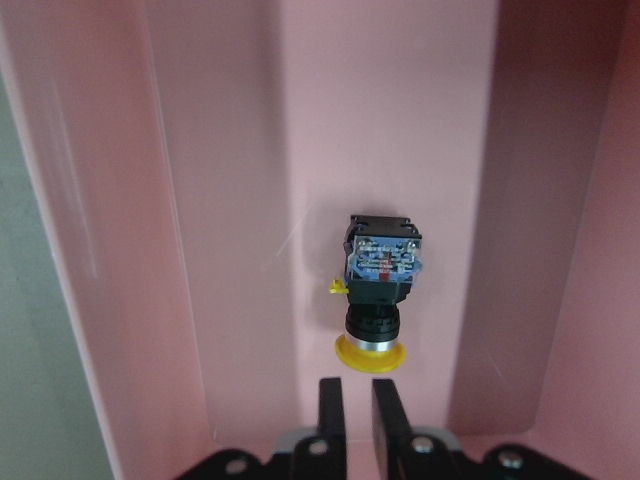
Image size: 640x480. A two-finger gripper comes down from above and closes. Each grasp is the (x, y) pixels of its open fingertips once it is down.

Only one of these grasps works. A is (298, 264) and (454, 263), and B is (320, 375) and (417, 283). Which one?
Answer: A

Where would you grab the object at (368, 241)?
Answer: [[321, 280], [422, 283]]

